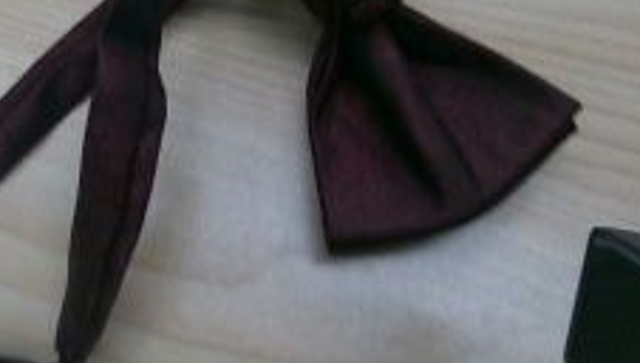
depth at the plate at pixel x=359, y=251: no plate in view
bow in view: yep
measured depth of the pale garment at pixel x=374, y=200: pale garment not visible
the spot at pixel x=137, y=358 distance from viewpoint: 129 mm
